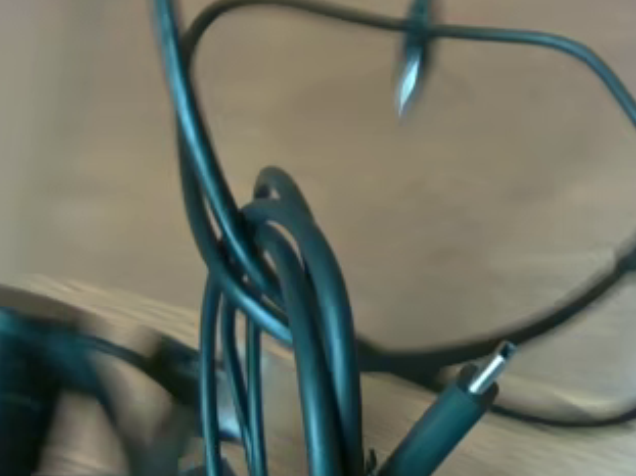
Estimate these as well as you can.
Give the 3D distance separating the spot at [438, 242] and the spot at [606, 391].
145 mm
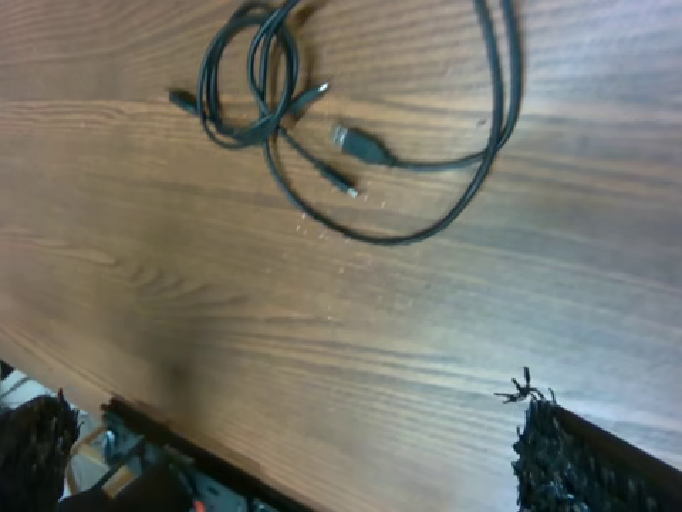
Give the 3D distance separating the spot at [255, 137] and the spot at [614, 67].
208 mm
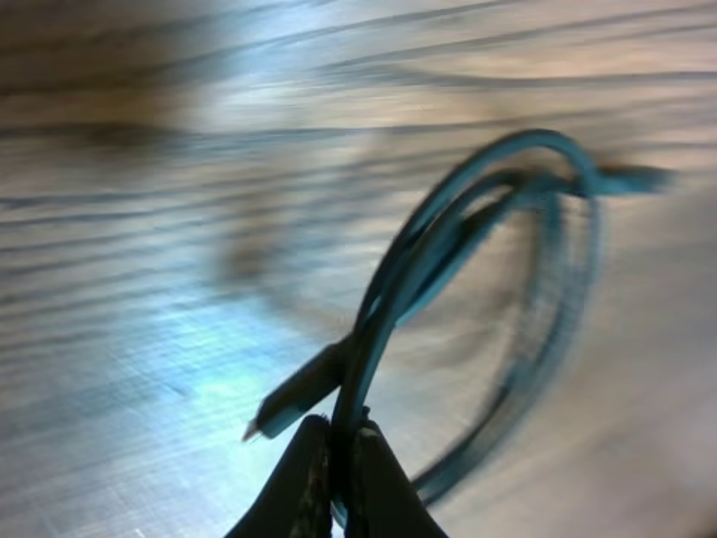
Give the 3D distance separating the spot at [206, 174] and the spot at [616, 326].
171 mm
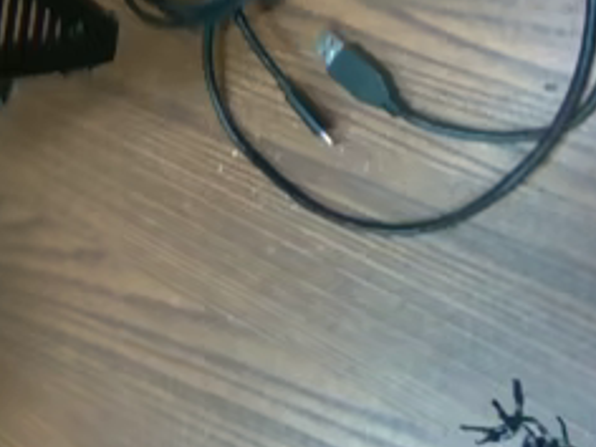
Give the 3D distance separating the spot at [54, 261] and the spot at [463, 137].
238 mm
